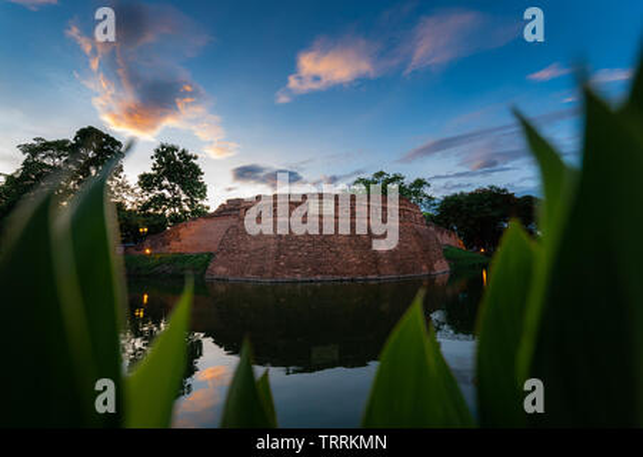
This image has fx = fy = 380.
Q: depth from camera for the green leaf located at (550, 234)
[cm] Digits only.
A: 26.5
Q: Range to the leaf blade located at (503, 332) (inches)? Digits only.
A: 10.9
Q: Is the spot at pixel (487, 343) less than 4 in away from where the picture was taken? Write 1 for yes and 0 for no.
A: 0
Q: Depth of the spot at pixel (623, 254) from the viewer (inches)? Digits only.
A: 10.0
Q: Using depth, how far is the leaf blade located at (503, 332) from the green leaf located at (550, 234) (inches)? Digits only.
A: 3.0
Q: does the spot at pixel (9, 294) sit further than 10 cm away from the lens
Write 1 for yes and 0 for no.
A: 1
